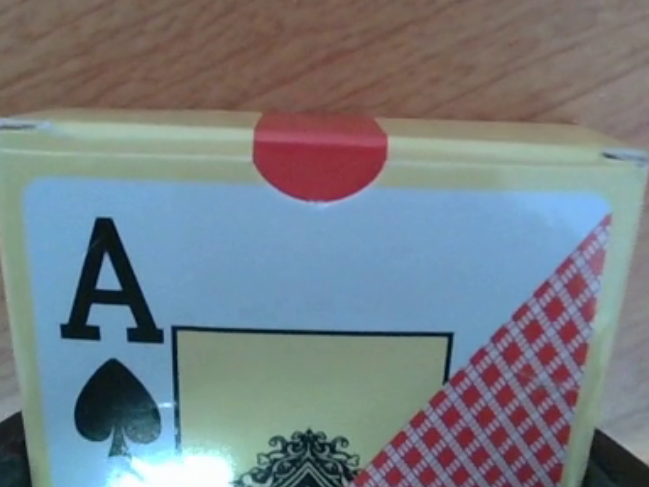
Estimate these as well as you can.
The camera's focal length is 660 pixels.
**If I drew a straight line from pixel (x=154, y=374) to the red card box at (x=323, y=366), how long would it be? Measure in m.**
about 0.018 m

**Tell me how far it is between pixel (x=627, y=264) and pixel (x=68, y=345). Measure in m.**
about 0.058 m

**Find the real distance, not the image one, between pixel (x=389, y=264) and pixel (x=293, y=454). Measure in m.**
about 0.024 m

